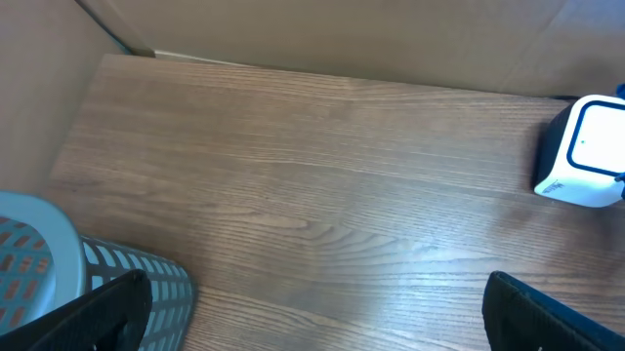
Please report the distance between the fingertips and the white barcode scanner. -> roughly 0.447m
